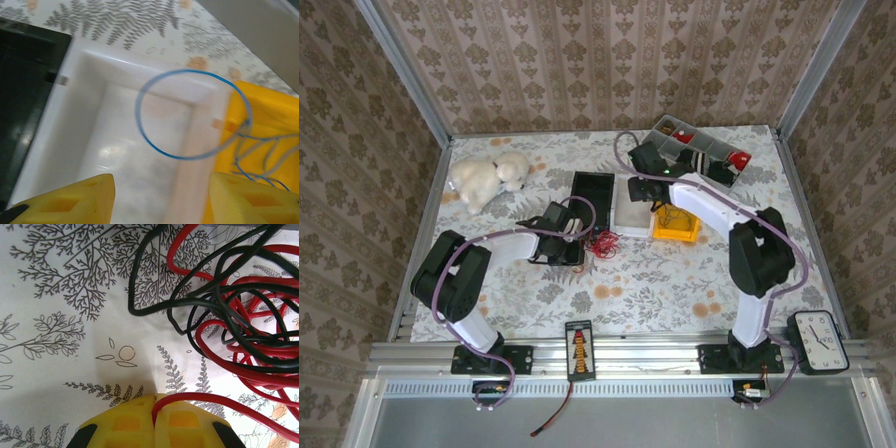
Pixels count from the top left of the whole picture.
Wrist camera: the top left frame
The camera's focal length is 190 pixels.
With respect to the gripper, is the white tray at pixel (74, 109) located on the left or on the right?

Left

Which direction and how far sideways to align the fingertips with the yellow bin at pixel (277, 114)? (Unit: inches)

3.7in right

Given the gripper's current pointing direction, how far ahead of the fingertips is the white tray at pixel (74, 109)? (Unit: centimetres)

About 7.1cm

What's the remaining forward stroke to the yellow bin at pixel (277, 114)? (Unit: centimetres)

About 6.6cm

